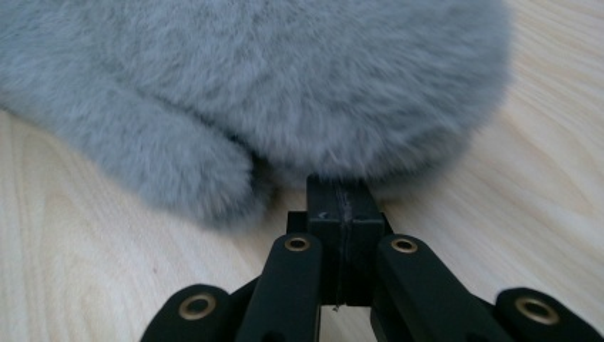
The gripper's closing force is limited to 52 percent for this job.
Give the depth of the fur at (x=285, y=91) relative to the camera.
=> Somewhere near 8.1 cm.
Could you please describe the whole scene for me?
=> A soft, grey, furry object, possibly a plush toy, rests on a light wood-grain surface. A black gripper with brass-coloured rings at its joints reaches in from the bottom of the view, with its tip up against or very near the fur.
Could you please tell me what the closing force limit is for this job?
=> The closing force limit is 52 percent.
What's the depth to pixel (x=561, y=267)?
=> I'd estimate 10.8 cm.
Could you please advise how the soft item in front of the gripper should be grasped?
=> Gently, with a light squeeze.
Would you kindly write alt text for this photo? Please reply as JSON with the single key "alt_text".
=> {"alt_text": "A black robotic gripper reaching toward a fuzzy grey object on a pale wood-grain surface."}
